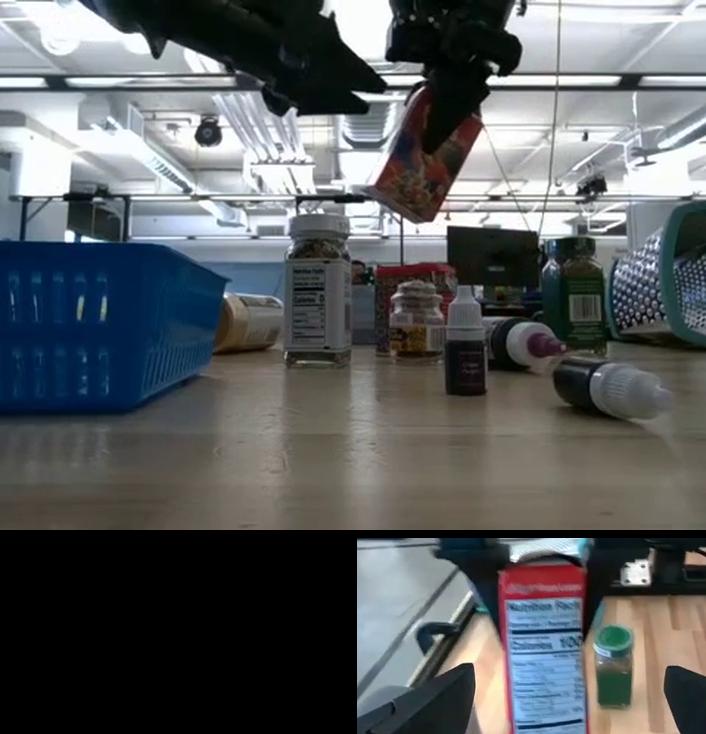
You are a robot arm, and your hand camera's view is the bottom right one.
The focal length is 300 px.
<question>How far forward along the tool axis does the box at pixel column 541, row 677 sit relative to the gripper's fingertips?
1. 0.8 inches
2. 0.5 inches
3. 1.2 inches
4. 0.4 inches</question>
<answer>3.</answer>
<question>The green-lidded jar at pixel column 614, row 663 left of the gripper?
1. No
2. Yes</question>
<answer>1.</answer>
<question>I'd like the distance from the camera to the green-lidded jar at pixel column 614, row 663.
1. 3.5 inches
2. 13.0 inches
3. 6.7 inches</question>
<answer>2.</answer>
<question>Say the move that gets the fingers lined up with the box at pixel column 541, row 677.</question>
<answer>Left 0.4 inches / down 0.7 inches</answer>
